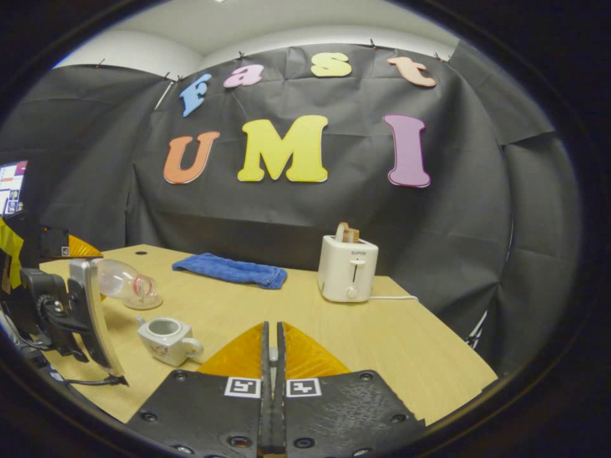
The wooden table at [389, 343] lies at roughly 28.4 cm from the camera.
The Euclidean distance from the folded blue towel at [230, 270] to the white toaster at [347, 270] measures 35.7 cm.
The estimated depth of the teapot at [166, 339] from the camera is 15.5 cm.
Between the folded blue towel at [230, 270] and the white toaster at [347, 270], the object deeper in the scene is the folded blue towel.
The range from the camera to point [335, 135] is 64.6 cm.
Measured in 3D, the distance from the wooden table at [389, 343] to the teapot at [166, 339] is 34.8 cm.
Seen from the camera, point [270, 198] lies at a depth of 71.8 cm.
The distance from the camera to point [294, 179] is 69.7 cm.
